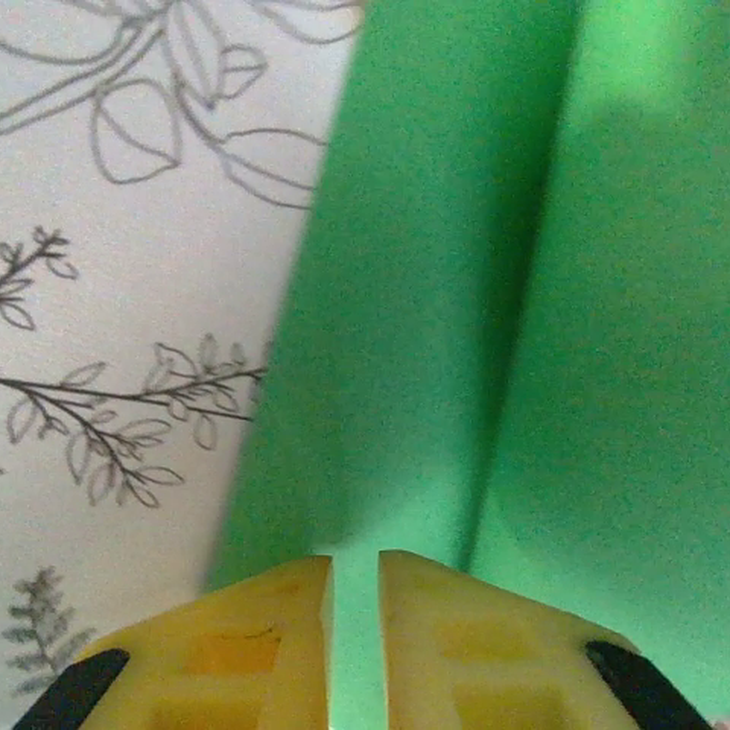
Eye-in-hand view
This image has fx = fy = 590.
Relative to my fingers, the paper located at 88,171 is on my left.
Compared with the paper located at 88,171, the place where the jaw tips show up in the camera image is lower.
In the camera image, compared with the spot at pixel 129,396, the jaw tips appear lower.
